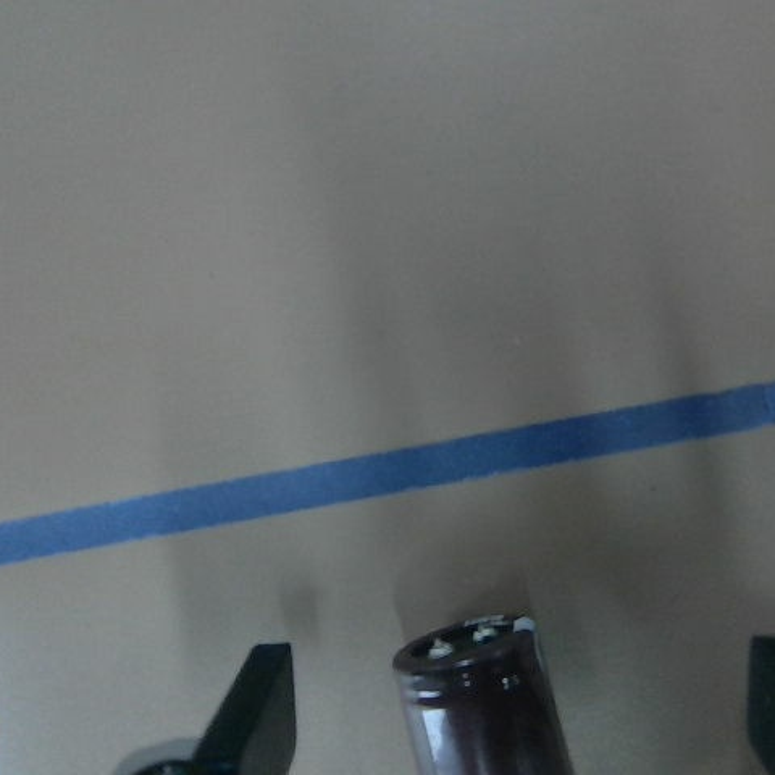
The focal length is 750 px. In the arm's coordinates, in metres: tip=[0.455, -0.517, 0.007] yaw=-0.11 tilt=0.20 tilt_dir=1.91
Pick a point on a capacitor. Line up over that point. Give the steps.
Capacitor: pixel (478, 698)
Spot straight below the gripper: (514, 658)
Gap right in the image ≈ -0.006 m
Gap up in the image ≈ -0.002 m
Image right, in the arm's axes = (cos(yaw), sin(yaw)) = (cos(-0.11), sin(-0.11)) = (0.994, -0.110)
Image up, in the arm's axes = (-sin(yaw), cos(yaw)) = (0.110, 0.994)
Move = gap right × image right + gap up × image up = -0.006 × (0.994, -0.110) + (-0.002) × (0.110, 0.994) = (-0.006, -0.001) m
Goal = tip + move = (0.455, -0.517) + (-0.006, -0.001) = (0.449, -0.518) m
Distance to move = √((-0.006)² + (-0.001)²) = 0.006 m
Lined up already (within 0.02 m)? 0.006 < 0.02, so yes
